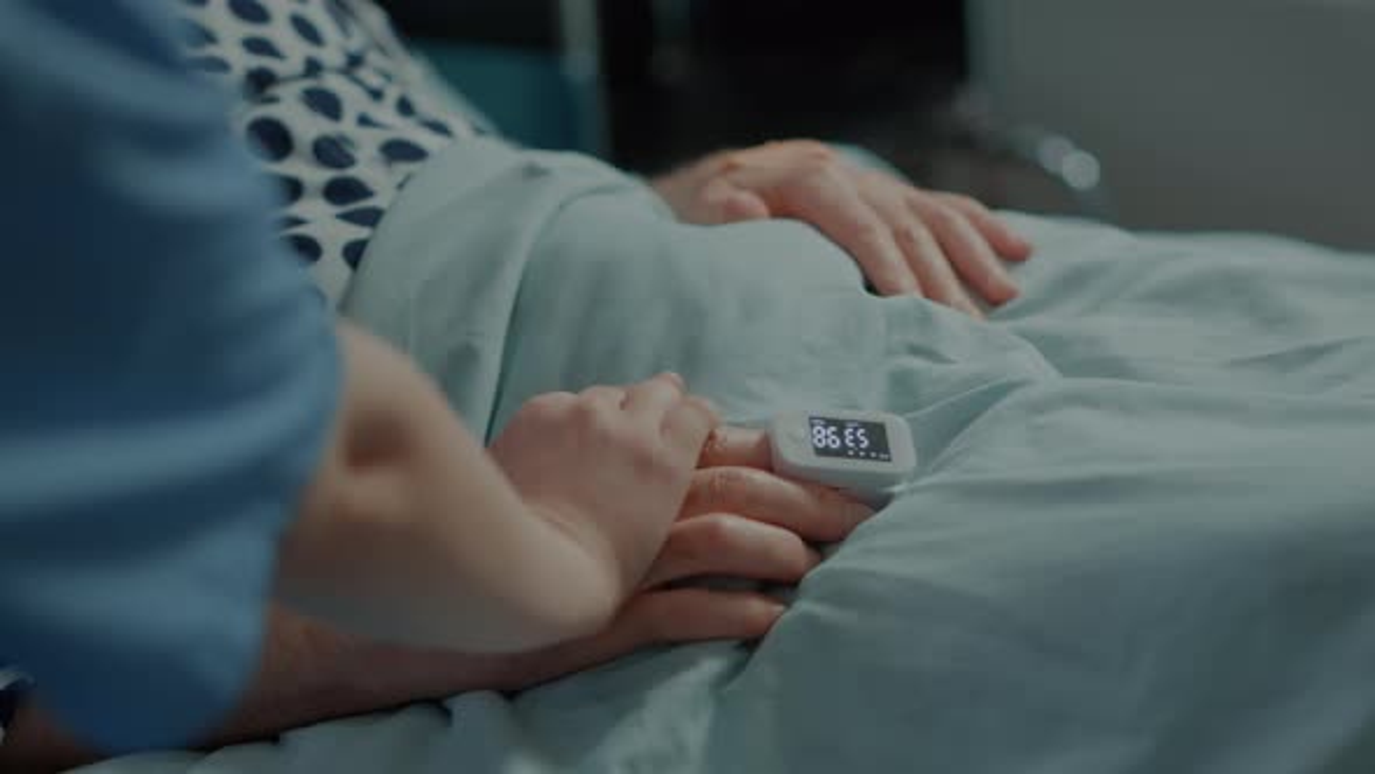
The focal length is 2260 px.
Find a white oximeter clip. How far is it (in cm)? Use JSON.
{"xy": [844, 451], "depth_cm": 86.1}
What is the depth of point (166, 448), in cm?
63.3
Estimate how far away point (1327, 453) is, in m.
0.789
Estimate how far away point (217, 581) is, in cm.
64.1
